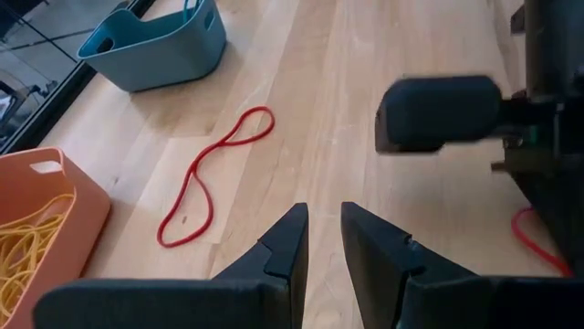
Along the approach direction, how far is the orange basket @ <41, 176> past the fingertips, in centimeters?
13.6 cm
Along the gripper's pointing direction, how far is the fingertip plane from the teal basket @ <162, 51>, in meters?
0.216 m
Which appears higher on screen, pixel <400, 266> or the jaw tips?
the jaw tips
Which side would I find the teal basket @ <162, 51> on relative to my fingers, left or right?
left
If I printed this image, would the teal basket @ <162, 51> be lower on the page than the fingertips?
no
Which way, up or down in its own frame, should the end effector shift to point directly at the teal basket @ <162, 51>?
up
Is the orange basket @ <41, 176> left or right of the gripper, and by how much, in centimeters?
left 22.8 cm
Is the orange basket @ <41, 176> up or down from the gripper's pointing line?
down
